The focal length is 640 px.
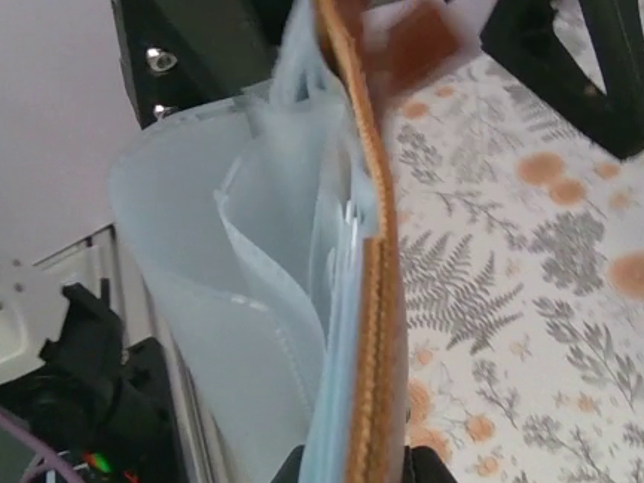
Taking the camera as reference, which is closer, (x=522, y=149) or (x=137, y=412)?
(x=137, y=412)

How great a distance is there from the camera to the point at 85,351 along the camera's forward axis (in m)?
0.420

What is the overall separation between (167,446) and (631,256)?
1.242ft

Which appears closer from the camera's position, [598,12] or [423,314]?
[598,12]

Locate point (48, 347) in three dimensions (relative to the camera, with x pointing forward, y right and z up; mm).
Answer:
(395, -165, -64)

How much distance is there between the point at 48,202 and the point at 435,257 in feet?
1.423

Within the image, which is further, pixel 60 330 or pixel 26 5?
pixel 26 5

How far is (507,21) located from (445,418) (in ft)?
0.979

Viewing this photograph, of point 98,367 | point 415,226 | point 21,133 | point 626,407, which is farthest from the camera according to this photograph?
point 21,133

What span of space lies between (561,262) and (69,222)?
1.747 feet

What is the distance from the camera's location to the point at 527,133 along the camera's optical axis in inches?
23.47

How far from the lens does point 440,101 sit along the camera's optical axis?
2.238 feet

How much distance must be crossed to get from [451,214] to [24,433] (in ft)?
1.207

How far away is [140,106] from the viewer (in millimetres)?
172

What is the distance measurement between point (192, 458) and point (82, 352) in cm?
13.0

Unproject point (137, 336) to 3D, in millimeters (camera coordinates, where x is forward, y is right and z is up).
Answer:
(605, -171, -89)

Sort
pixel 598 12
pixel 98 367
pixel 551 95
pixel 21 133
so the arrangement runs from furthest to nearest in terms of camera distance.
pixel 21 133
pixel 98 367
pixel 551 95
pixel 598 12

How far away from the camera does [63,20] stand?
1.981ft

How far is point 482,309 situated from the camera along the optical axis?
1.575ft

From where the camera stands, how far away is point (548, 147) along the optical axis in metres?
0.571

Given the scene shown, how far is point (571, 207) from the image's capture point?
20.23 inches

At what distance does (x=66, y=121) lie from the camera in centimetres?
66.2

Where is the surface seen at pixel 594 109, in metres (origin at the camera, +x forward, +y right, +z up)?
(0.184, 0.080, 0.039)
